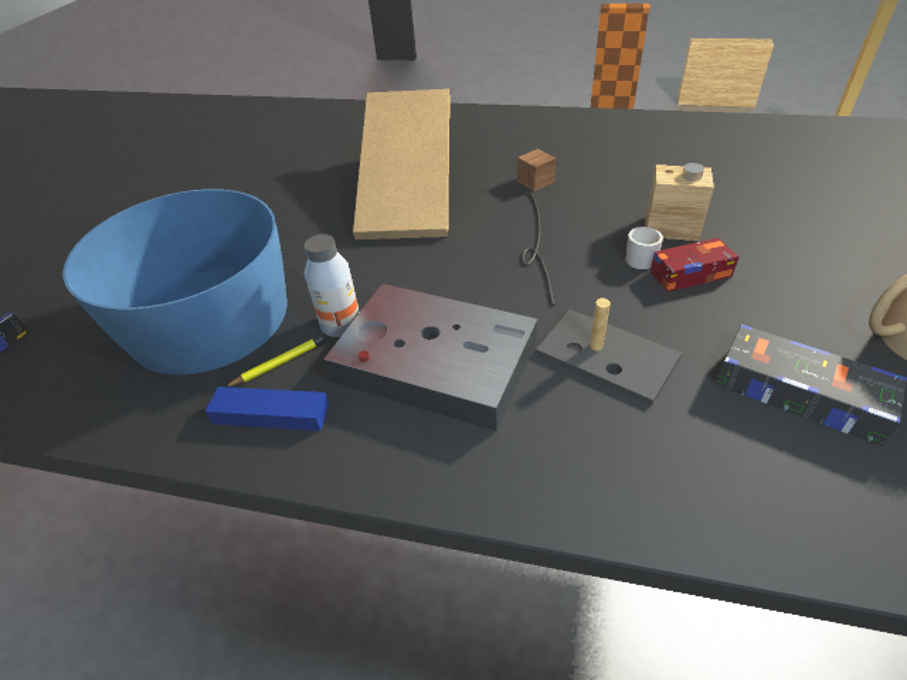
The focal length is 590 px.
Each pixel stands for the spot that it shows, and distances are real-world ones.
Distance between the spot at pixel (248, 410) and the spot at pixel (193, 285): 9.7 inches
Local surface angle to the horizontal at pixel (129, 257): 82°
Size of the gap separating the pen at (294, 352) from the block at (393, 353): 1.4 inches
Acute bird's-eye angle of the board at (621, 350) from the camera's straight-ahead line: 51°
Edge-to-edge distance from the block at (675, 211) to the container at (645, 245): 1.3 inches
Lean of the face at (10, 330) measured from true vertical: 0°
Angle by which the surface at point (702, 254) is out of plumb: 90°
